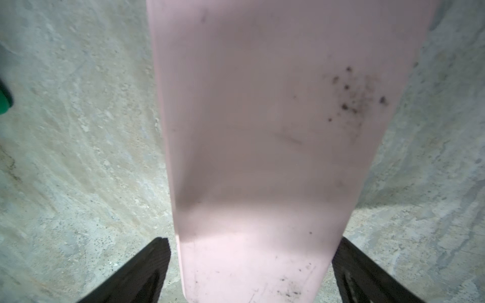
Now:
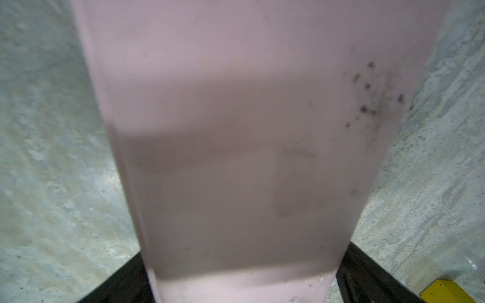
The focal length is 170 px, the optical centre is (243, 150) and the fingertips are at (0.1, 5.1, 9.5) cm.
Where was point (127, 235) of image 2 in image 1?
[143, 189]
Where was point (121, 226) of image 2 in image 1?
[137, 180]
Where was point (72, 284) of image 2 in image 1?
[121, 226]
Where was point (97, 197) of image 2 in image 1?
[119, 157]
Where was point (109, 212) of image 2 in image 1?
[128, 169]
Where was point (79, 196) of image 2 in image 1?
[110, 156]
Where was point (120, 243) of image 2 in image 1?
[140, 195]
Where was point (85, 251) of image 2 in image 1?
[122, 200]
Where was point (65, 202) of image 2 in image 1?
[104, 161]
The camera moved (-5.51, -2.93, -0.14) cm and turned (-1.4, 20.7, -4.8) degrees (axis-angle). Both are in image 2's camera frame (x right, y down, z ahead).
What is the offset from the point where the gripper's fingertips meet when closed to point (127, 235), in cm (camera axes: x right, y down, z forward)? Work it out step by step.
Match in image 1: (143, 189)
Lens distortion: small
Corrected for the turn = (143, 189) rotated by (1.4, -20.7, 4.8) degrees = (28, 184)
Parallax in x = 28 - 127 = -99 px
Pixels from centre = 28 - 243 = -215 px
Depth = (focal length × move right - pixels from centre × move ahead) / parallax = (170 × (-5.51) - (-215) × (-0.14)) / (-99) = (-936.7 - 30.1) / (-99) = -966.8 / (-99) = 9.8 cm
Right of the camera ≈ -6.7 cm
Down from the camera ≈ 4.6 cm
Offset = (right, down, depth) - fingertips = (-6.7, 4.6, 9.8) - (0.1, 5.1, 9.5) = (-6.8, -0.5, 0.3) cm
Between the fingers? no
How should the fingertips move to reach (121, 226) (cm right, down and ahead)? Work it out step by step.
Match in image 1: (137, 180)
Lens distortion: small
Corrected for the turn = (137, 180) rotated by (1.4, -20.7, 4.8) degrees = (18, 171)
Parallax in x = 18 - 121 = -103 px
Pixels from centre = 18 - 243 = -225 px
Depth = (focal length × move right - pixels from centre × move ahead) / parallax = (170 × (-5.51) - (-225) × (-0.14)) / (-103) = (-936.7 - 31.5) / (-103) = -968.2 / (-103) = 9.4 cm
Right of the camera ≈ -6.8 cm
Down from the camera ≈ 3.9 cm
Offset = (right, down, depth) - fingertips = (-6.8, 3.9, 9.4) - (0.1, 5.1, 9.5) = (-6.9, -1.2, -0.1) cm
Between the fingers? no
